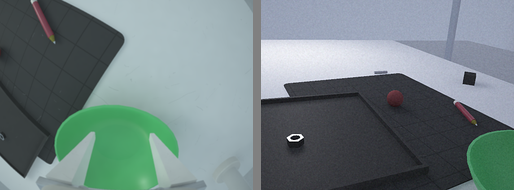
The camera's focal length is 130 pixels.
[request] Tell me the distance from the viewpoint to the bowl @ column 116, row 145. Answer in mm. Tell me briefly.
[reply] Looks like 218 mm.
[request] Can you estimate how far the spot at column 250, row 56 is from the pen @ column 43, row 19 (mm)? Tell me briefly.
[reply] Straight line: 387 mm.
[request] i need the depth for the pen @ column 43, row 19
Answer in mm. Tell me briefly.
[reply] Estimated at 151 mm.
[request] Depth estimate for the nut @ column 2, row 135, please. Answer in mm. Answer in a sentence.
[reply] It's roughly 217 mm from the lens.
